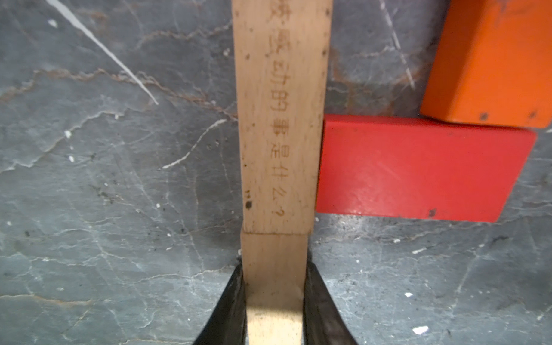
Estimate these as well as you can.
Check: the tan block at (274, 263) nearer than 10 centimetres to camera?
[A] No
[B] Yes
[B] Yes
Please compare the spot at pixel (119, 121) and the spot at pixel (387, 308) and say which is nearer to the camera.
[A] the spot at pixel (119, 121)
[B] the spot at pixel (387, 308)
[A] the spot at pixel (119, 121)
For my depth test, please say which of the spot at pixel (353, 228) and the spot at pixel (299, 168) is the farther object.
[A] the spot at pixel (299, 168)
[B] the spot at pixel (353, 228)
[B] the spot at pixel (353, 228)
